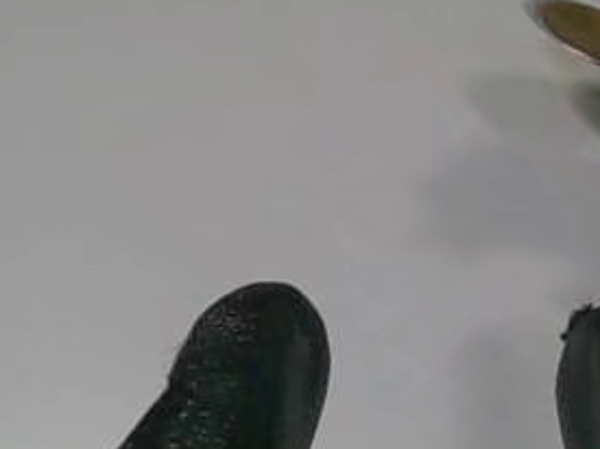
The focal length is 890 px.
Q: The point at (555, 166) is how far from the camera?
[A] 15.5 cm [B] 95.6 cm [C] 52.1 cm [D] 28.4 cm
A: D
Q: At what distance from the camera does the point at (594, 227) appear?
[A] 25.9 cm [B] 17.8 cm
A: A
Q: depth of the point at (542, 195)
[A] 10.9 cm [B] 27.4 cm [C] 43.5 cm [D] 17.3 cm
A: B
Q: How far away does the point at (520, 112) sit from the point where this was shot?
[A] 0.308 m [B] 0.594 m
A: A
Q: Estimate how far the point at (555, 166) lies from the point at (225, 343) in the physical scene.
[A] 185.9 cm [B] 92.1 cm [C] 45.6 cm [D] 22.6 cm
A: D
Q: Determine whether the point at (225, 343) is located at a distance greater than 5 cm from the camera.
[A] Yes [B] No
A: A
